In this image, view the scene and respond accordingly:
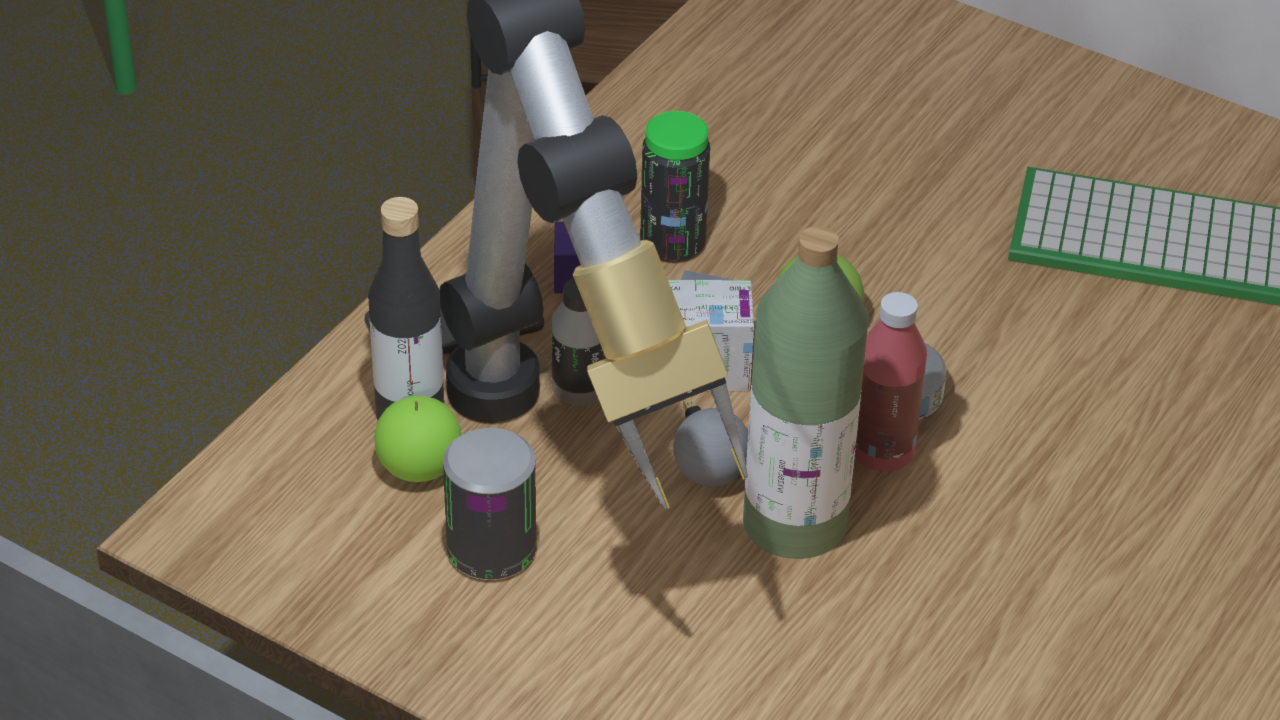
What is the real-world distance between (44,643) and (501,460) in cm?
38.4

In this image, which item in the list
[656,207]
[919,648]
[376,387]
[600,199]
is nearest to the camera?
[600,199]

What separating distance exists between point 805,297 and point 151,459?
132.9 centimetres

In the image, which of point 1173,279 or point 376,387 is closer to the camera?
point 376,387

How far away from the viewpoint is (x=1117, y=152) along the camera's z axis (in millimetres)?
2653

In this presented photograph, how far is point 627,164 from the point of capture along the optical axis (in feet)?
6.592

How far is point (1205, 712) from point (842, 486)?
0.339 metres

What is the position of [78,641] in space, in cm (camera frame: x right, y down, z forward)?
(-42.9, 21.5, 207.2)

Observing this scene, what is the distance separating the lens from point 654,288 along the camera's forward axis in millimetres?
2017

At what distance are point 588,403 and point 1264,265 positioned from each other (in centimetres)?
64.8

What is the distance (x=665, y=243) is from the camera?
2.500 meters

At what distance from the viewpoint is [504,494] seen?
2154 mm

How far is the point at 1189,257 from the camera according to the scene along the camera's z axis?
2.513 metres

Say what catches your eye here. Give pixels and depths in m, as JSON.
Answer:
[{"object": "bottle", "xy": [574, 349], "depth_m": 2.332}]

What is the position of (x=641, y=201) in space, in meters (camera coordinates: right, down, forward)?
(0.001, -0.146, 2.498)

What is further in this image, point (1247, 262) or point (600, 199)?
point (1247, 262)

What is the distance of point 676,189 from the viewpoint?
2455mm

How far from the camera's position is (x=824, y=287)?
6.815ft
